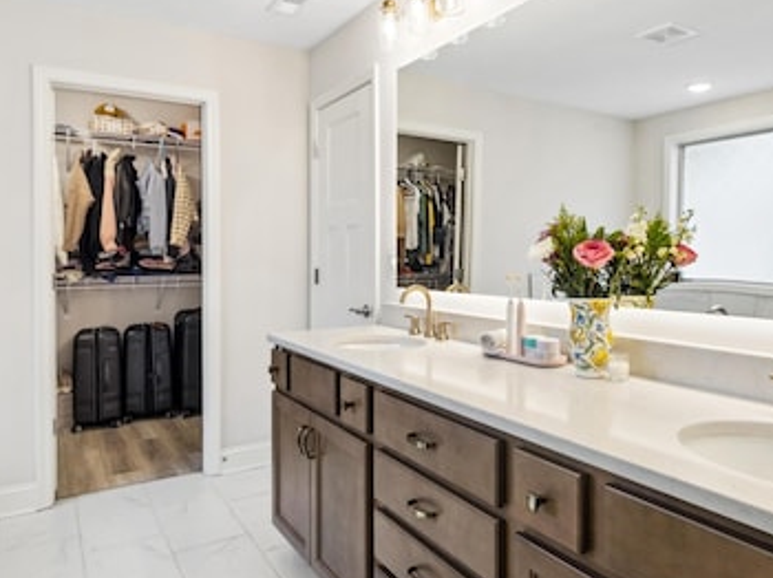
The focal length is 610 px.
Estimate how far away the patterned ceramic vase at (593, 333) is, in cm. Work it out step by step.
Opposite edges: (590, 298), (590, 377)
Actual size ≈ 21.3 cm
Apparent size = 377 - 298 = 79 px
Distance = focal length · actual size / apparent size = 610 · 21.3 / 79 = 164.5 cm
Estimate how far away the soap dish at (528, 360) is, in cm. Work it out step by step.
Opposite edges: (484, 357), (566, 362)
Actual size ≈ 24.8 cm
Apparent size = √((566 - 484)² + (362 - 357)²) = 82 px
Distance = focal length · actual size / apparent size = 610 · 24.8 / 82 = 184.5 cm
